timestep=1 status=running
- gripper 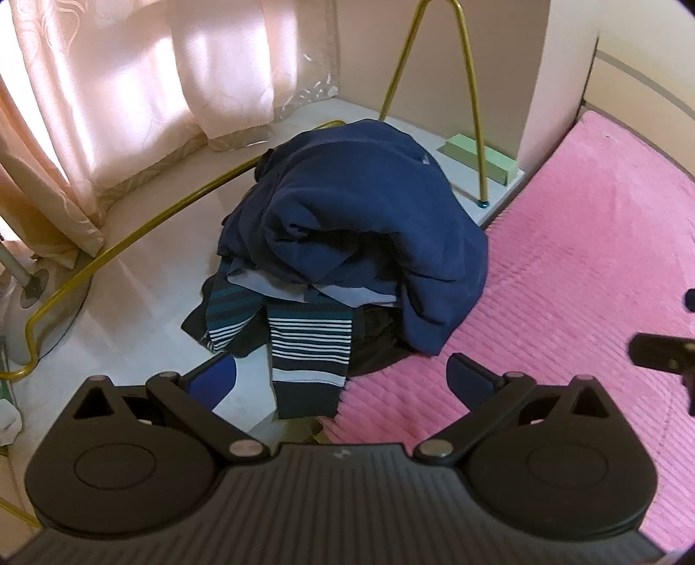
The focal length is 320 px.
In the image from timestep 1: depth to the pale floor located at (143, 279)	57.0 centimetres
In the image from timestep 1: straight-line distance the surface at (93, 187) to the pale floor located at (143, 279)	36.6 centimetres
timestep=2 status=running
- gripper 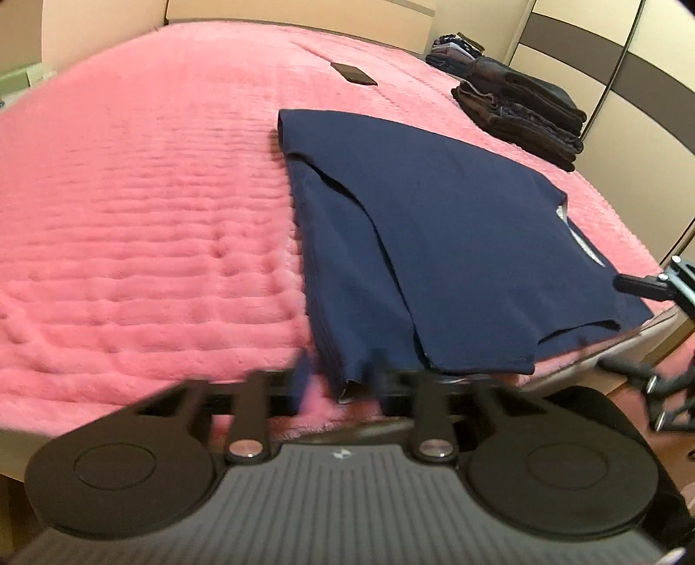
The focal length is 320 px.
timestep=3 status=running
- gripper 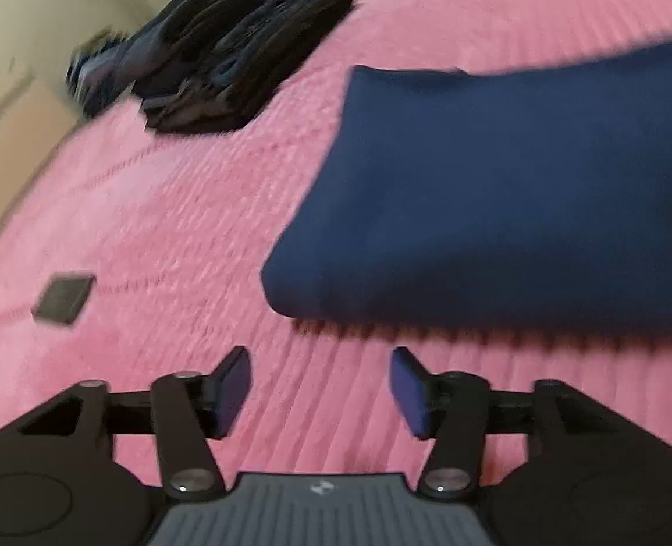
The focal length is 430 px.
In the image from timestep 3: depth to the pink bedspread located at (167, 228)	46.9 centimetres
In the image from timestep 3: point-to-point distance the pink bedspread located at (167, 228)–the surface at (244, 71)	22.9 centimetres
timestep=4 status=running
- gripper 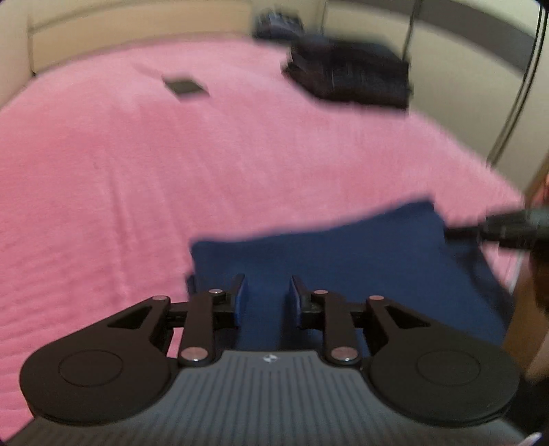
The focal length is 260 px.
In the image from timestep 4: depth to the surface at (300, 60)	61.3 centimetres
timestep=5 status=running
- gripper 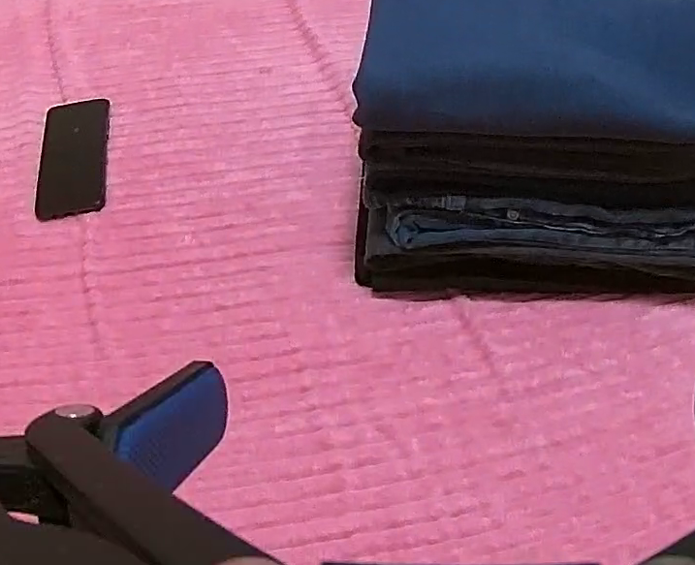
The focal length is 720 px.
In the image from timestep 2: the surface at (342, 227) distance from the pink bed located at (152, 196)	16.7 centimetres
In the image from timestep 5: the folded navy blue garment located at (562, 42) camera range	54.3 centimetres
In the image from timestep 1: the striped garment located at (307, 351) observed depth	43.9 centimetres
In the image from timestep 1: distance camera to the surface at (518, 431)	6.0 centimetres
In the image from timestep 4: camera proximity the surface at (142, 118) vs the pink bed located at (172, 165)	The pink bed located at (172, 165)
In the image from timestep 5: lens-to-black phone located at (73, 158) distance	79.5 centimetres
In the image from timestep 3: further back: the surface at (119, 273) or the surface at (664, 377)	The surface at (119, 273)
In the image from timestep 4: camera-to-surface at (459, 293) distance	21.0 centimetres
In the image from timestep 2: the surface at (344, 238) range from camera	23.3 centimetres
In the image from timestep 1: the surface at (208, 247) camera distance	61.4 centimetres
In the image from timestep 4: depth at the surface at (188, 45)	97.2 centimetres
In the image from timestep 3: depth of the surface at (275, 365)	26.5 centimetres
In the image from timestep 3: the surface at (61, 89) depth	161.0 centimetres
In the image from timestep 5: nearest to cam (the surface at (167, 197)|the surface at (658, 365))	The surface at (658, 365)
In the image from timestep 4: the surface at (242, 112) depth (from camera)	45.3 centimetres
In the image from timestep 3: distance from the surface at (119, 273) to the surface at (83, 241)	22.8 centimetres
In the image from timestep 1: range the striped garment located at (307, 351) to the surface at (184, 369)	21.2 centimetres
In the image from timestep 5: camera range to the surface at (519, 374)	63.2 centimetres
